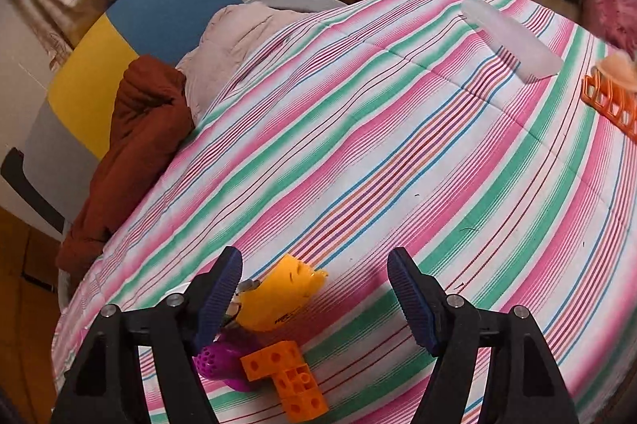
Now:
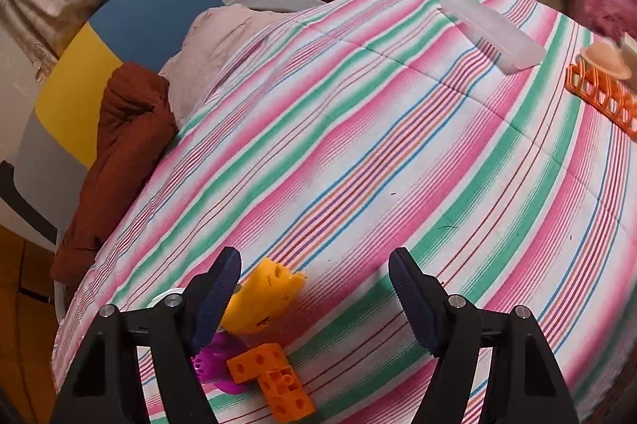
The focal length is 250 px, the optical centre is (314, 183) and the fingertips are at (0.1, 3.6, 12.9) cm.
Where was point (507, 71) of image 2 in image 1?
[526, 80]
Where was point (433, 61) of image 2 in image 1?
[455, 67]
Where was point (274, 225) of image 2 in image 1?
[295, 222]
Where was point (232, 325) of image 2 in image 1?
[248, 322]
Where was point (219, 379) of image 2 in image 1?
[230, 377]
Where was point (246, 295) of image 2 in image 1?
[264, 292]
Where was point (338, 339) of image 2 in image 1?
[356, 338]
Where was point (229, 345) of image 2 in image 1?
[244, 342]
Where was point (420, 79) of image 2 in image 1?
[443, 84]
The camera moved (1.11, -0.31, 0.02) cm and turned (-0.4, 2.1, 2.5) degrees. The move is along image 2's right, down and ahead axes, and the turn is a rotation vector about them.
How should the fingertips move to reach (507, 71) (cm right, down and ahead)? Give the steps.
Same point in image 1: (526, 80)
Lens distortion: too large to triangulate
Depth by eye ≈ 16.9 cm
Right of the camera ≈ 18.7 cm
Down from the camera ≈ -10.9 cm
Offset = (right, down, depth) − fingertips = (18.7, -10.9, 16.9) − (0.1, 3.6, 12.9) = (18.6, -14.5, 4.0) cm
Between the fingers? no
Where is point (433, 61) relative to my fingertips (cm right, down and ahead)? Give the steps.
Same point in image 1: (455, 67)
Lens distortion: too large to triangulate
Depth by eye ≈ 20.7 cm
Right of the camera ≈ 11.9 cm
Down from the camera ≈ -12.2 cm
Offset = (right, down, depth) − fingertips = (11.9, -12.2, 20.7) − (0.1, 3.6, 12.9) = (11.8, -15.8, 7.8) cm
Between the fingers? no
